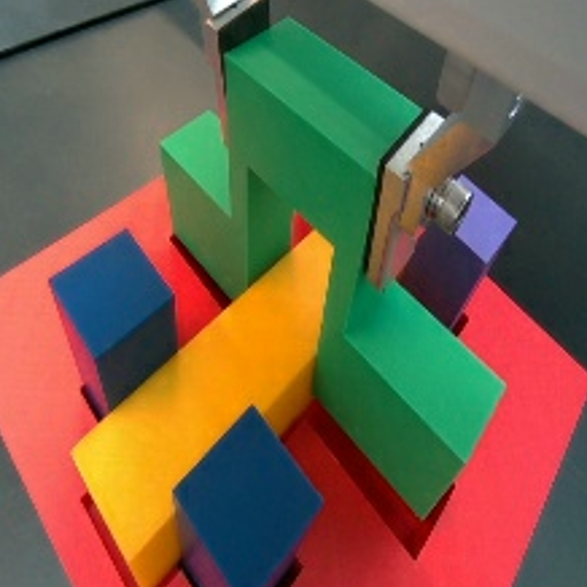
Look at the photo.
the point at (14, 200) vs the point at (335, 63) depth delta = 16 cm.
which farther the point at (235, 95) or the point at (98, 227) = The point at (98, 227).
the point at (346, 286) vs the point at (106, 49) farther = The point at (106, 49).
